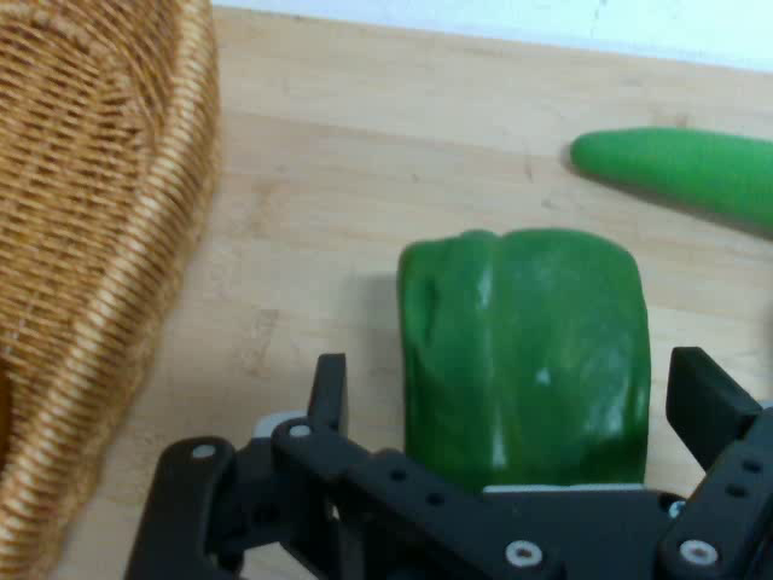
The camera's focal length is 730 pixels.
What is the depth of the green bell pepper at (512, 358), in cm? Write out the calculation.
Physical span: about 6.1 cm
Opposite edges: (403, 363), (649, 352)
Apparent span = sqrt((649 - 403)^2 + (363 - 352)^2) = 246 px
Depth = focal length * physical span / apparent span = 730 * 6.1 / 246 = 18.1 cm
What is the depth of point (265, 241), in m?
0.261
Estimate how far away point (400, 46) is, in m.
0.281
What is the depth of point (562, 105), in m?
0.267
